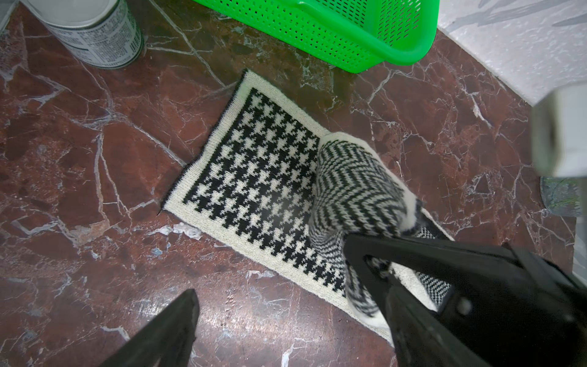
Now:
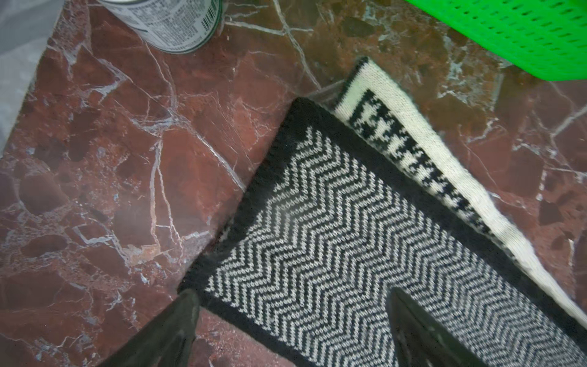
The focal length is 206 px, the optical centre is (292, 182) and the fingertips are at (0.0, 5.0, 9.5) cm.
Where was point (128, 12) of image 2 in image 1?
[77, 35]
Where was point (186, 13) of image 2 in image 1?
[119, 38]
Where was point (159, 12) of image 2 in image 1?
[100, 36]
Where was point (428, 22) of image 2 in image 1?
[283, 45]
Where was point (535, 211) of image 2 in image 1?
[373, 147]
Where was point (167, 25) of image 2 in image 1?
[105, 45]
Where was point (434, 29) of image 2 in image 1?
[288, 49]
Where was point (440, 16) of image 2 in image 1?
[288, 42]
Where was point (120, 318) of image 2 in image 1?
[71, 301]
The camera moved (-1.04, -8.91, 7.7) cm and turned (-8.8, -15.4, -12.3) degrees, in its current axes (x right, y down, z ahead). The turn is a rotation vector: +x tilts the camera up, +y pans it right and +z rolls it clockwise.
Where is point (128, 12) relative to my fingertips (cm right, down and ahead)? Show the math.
Match in image 1: (77, 35)
Lens distortion: small
Without the rotation = (77, 35) rotated by (8.8, 15.4, 12.3) degrees = (184, -18)
Parallax in x = 184 - 128 = 56 px
Pixels from centre = 184 - 292 = -108 px
Depth = (focal length * move right - pixels from centre * move ahead) / parallax = (206 * (-1.04) - (-108) * 7.7) / 56 = (-214.24 - (-831.6)) / 56 = 617.36 / 56 = 11.0 cm
Right of the camera: about -8.8 cm
Down from the camera: about -8.5 cm
From the fingertips = (right, down, depth) - fingertips = (-8.8, -8.5, 11.0) - (0.0, 5.0, 9.5) = (-8.8, -13.5, 1.5) cm
If I closed now, would that point be between the fingertips? no
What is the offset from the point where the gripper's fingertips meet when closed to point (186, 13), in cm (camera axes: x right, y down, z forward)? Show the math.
Match in image 1: (119, 38)
Lens distortion: small
Without the rotation = (119, 38) rotated by (8.8, 15.4, 12.3) degrees = (216, -15)
Parallax in x = 216 - 186 = 30 px
Pixels from centre = 216 - 292 = -76 px
Depth = (focal length * move right - pixels from centre * move ahead) / parallax = (206 * (-1.04) - (-76) * 7.7) / 30 = (-214.24 - (-585.2)) / 30 = 370.96 / 30 = 12.4 cm
Right of the camera: about -6.4 cm
Down from the camera: about -9.6 cm
From the fingertips = (right, down, depth) - fingertips = (-6.4, -9.6, 12.4) - (0.0, 5.0, 9.5) = (-6.4, -14.6, 2.9) cm
If I closed now, would that point be between the fingertips? no
